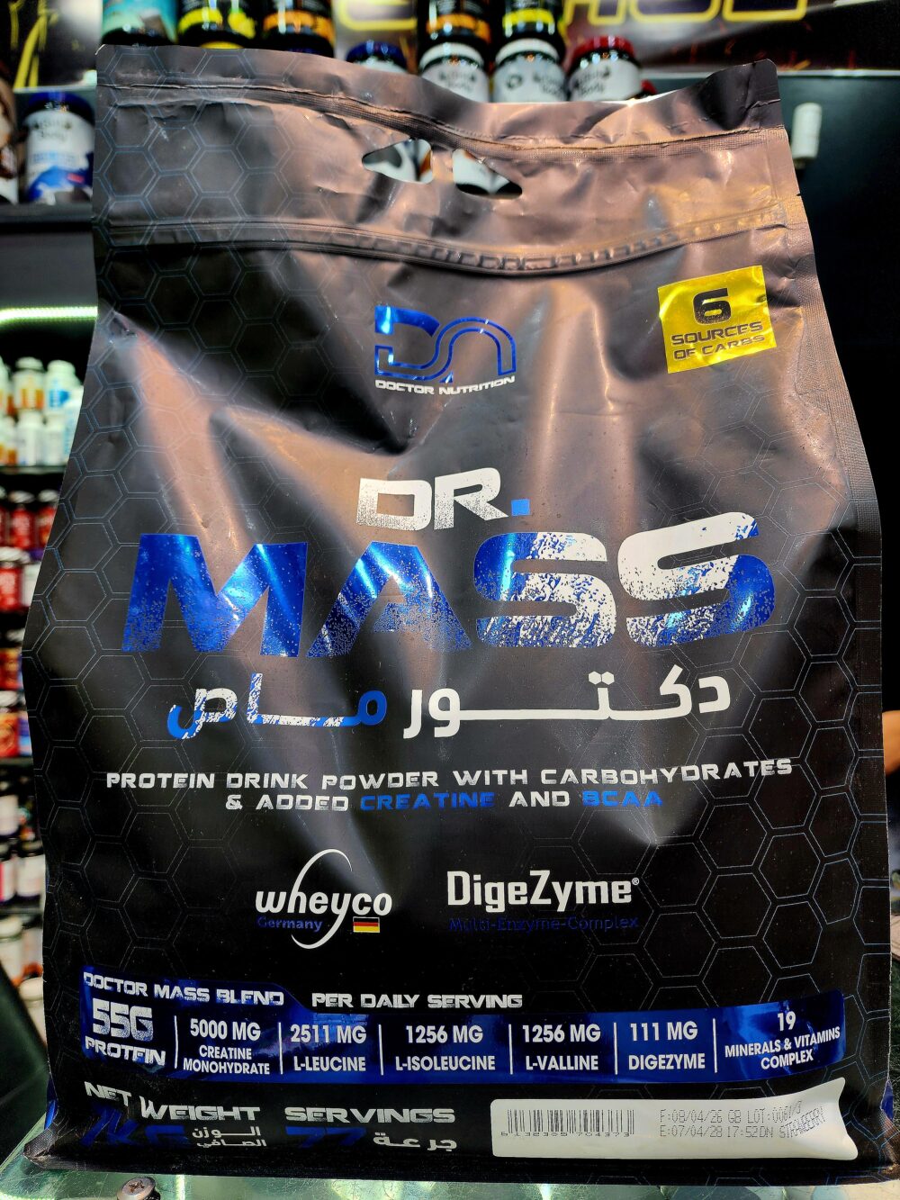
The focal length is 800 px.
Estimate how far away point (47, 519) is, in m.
1.829
